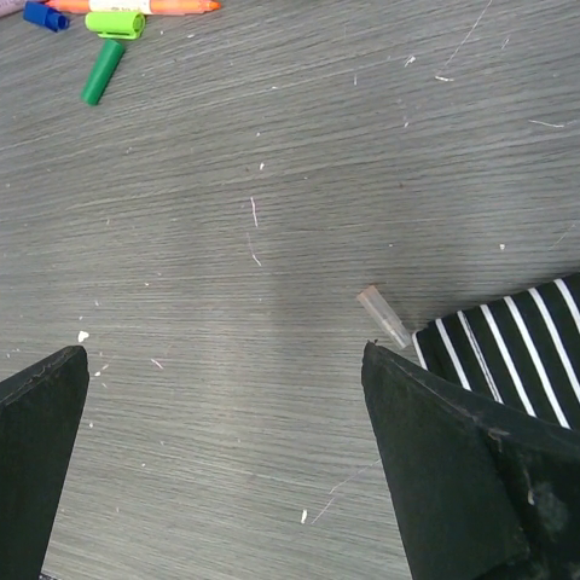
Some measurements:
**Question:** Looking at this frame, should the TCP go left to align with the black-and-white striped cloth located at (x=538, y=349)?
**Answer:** Nope.

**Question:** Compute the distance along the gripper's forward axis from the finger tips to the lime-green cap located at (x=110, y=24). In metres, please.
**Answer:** Approx. 0.23 m.

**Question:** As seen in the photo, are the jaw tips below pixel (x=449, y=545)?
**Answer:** Nope.

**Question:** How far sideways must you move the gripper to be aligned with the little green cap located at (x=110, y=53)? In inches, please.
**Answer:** Left by 3 in.

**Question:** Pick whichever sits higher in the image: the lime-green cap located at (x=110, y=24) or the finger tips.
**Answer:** The lime-green cap located at (x=110, y=24).

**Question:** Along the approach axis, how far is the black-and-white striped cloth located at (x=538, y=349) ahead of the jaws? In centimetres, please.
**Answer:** Approx. 2 cm.

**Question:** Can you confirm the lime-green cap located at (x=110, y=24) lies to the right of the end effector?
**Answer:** Nope.

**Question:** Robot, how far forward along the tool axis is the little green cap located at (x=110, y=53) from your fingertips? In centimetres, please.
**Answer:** Approx. 22 cm.

